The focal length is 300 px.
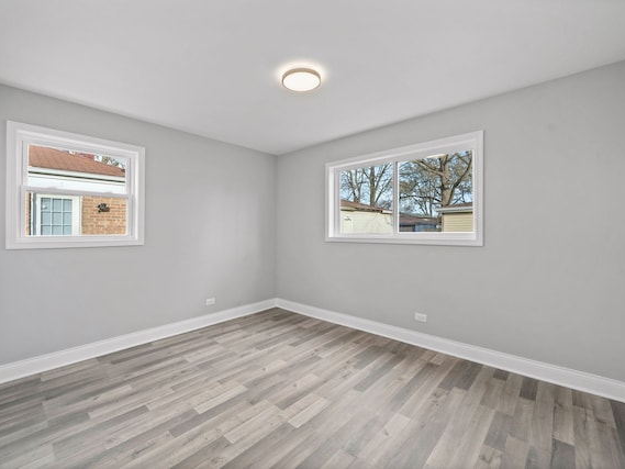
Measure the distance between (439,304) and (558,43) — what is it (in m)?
2.40

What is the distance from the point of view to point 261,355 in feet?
10.3

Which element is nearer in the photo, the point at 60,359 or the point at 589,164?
the point at 589,164

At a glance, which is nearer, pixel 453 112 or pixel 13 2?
pixel 13 2

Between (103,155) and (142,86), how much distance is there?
1.06 meters

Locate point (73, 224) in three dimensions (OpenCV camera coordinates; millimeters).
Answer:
(-2417, -100, 3052)

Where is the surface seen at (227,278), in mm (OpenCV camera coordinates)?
(-1217, 633, 4346)

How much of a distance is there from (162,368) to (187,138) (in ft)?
8.85

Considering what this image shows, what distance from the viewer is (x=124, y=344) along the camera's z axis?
330 centimetres

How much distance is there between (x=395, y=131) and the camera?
357 centimetres

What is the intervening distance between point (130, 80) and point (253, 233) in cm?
256

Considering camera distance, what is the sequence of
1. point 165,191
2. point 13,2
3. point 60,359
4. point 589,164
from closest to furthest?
point 13,2 < point 589,164 < point 60,359 < point 165,191

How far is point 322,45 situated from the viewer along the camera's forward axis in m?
2.12

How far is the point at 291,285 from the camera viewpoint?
4809 mm

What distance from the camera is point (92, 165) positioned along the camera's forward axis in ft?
10.4

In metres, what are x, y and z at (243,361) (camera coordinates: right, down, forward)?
(-0.68, 1.26, 2.98)

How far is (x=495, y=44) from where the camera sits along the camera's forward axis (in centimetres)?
209

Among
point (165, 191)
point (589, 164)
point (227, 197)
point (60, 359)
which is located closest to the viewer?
point (589, 164)

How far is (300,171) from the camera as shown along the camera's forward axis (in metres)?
4.68

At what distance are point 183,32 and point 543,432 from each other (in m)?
3.51

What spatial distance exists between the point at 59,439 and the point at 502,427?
2.84 meters

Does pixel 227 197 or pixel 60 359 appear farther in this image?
pixel 227 197

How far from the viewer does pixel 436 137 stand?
10.6 feet
